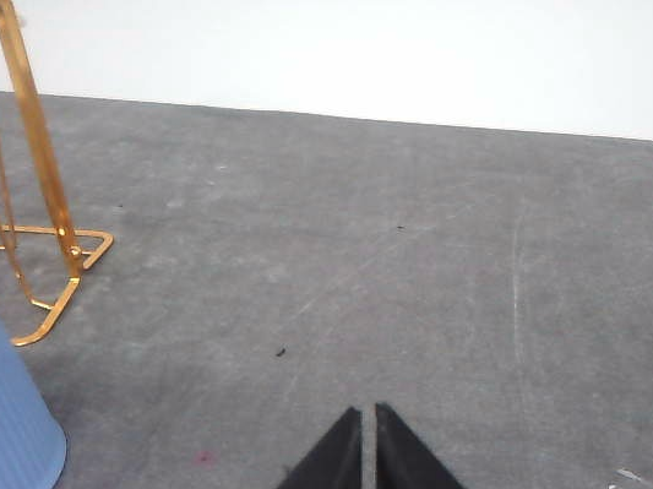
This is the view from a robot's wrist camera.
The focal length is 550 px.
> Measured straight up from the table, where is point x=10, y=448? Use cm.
approx. 3.1 cm
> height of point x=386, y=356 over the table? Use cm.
approx. 0.0 cm
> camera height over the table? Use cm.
approx. 20.7 cm
